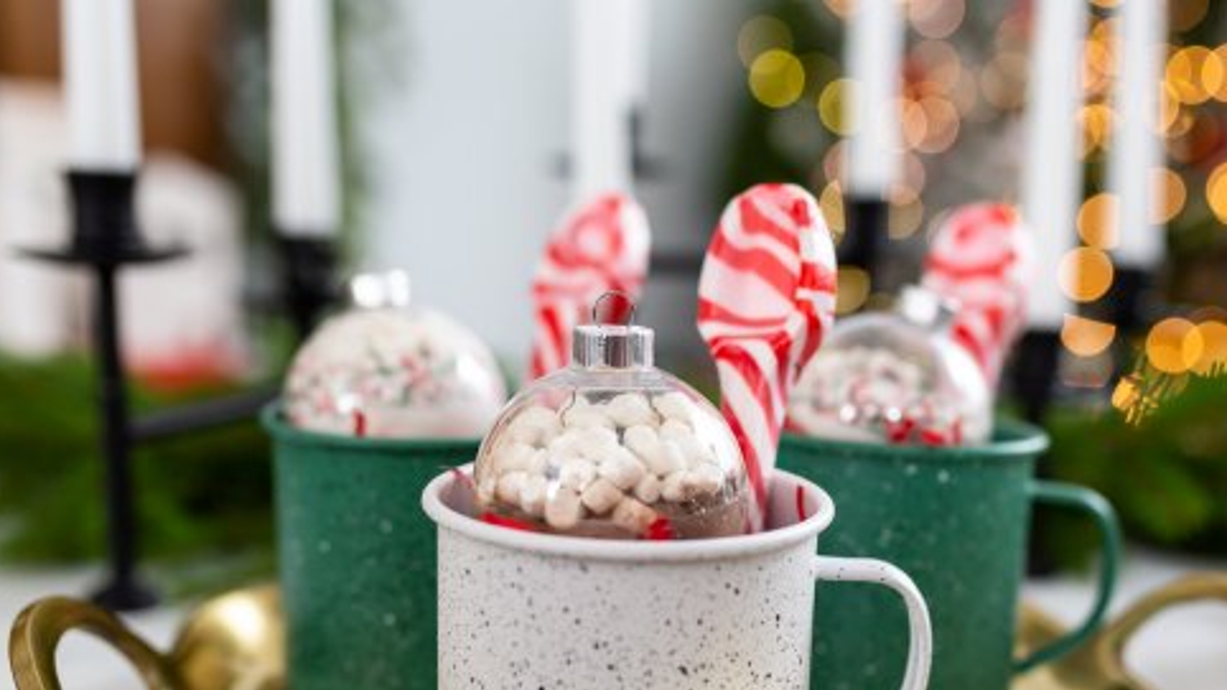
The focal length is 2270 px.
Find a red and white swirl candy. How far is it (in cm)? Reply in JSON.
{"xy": [764, 311], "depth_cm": 58.2}
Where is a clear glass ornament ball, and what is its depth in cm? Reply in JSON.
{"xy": [612, 451], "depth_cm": 53.6}
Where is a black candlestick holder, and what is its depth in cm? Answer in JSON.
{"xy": [105, 258], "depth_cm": 75.2}
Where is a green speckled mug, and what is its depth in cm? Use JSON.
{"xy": [948, 566], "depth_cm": 66.5}
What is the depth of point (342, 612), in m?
0.663
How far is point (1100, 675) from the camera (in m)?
0.733
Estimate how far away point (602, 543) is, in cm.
52.8
